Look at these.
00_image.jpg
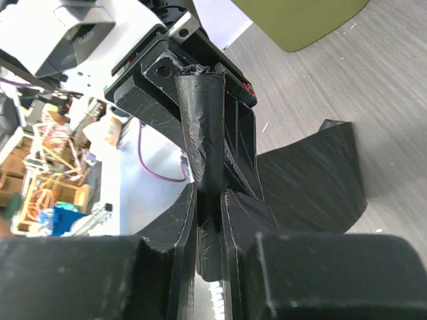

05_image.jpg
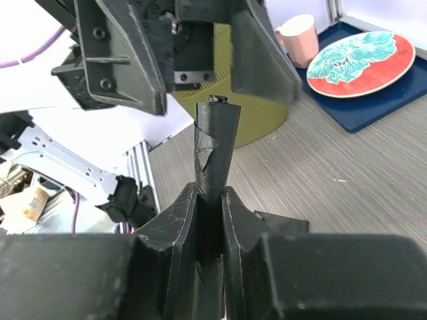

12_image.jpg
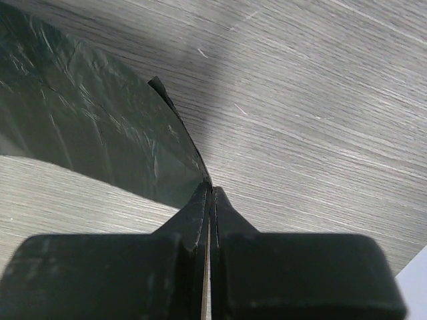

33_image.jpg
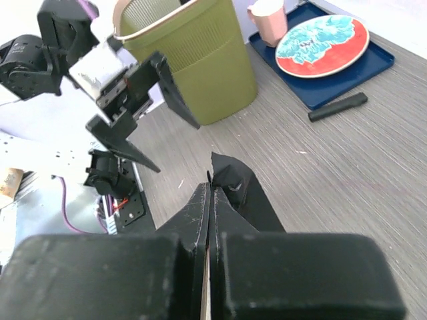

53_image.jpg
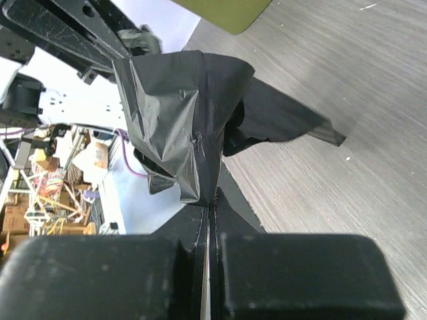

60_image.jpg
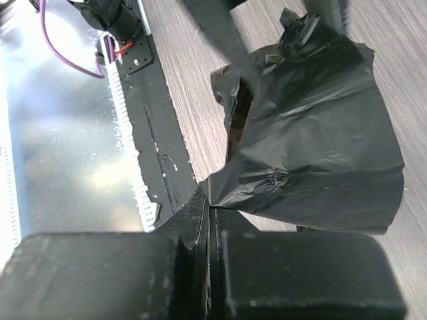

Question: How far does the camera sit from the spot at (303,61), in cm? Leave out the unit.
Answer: 15.0

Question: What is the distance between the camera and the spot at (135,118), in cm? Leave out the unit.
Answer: 53.4

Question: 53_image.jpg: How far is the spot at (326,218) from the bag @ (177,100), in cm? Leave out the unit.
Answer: 35.8

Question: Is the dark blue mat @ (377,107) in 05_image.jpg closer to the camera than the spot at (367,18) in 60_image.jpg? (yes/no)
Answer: no

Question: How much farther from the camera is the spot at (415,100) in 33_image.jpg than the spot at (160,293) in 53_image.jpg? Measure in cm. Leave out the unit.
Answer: 48.3

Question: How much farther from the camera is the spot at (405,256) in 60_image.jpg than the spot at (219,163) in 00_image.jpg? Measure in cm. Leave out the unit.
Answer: 21.3

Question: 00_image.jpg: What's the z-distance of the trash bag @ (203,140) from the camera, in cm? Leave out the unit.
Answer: 12.1

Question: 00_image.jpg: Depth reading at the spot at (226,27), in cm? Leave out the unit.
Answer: 76.3

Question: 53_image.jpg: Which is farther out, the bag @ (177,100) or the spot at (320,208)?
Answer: spot at (320,208)

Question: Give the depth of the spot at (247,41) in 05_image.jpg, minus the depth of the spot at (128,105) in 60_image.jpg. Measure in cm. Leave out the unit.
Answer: -36.8

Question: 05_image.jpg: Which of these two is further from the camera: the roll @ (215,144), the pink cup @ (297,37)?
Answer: pink cup

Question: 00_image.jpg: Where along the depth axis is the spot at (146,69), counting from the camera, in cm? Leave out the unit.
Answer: 15.4

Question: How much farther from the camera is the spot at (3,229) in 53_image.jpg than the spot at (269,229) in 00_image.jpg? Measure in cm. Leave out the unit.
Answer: 312.1

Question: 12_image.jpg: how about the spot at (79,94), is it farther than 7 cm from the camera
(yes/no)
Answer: yes

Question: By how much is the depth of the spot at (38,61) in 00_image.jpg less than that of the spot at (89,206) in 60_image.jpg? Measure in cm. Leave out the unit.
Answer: 40.3

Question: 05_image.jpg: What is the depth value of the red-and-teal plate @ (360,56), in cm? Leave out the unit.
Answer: 61.9

